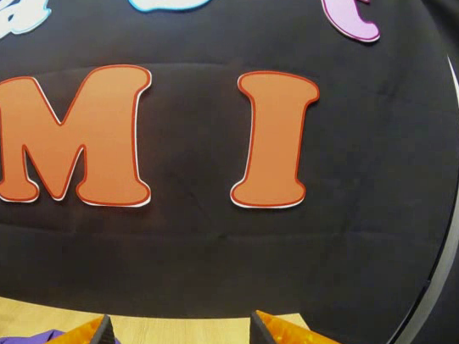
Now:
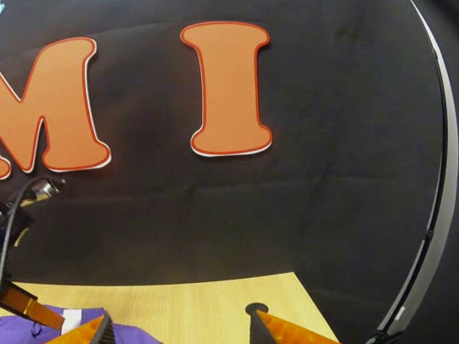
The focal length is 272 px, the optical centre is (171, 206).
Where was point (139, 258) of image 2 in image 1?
[156, 294]
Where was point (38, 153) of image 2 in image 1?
[72, 183]
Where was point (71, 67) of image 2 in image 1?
[122, 97]
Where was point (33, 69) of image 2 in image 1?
[79, 92]
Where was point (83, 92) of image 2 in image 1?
[131, 127]
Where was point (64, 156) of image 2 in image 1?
[100, 190]
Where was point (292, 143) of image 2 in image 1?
[321, 199]
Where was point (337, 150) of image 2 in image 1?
[359, 206]
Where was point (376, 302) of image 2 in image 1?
[369, 341]
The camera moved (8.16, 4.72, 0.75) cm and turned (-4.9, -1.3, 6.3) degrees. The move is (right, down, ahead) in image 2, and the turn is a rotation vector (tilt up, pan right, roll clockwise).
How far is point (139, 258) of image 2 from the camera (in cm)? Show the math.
In image 1: (156, 294)
Lens distortion: too large to triangulate
Estimated depth ≈ 66.0 cm
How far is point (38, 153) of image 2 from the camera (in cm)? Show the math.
In image 1: (72, 183)
Lens distortion: too large to triangulate
Estimated depth ≈ 50.0 cm
